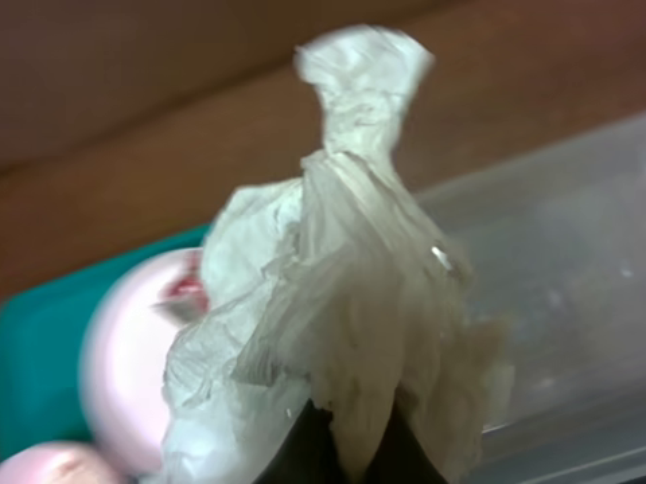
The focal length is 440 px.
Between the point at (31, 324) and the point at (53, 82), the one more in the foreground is the point at (53, 82).
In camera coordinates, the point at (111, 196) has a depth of 42cm.
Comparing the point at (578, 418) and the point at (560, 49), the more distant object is the point at (560, 49).
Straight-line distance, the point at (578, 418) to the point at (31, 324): 46cm.
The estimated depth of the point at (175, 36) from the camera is 34cm.
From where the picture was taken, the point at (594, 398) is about 31cm away.
